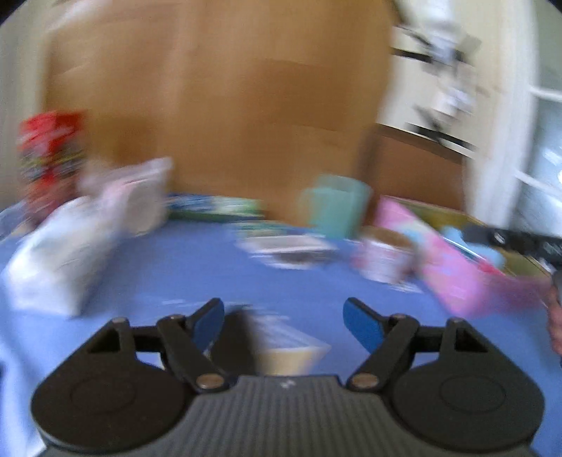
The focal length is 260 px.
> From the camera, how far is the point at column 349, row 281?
About 34.0 centimetres from the camera.
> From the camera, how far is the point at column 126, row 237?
About 33.6 centimetres from the camera.
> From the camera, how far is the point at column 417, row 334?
About 8.7 centimetres from the camera.
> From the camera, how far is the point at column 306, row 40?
About 39.0 centimetres from the camera.
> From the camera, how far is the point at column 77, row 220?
About 22.4 centimetres from the camera.
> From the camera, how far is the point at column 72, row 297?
About 18.5 centimetres from the camera.
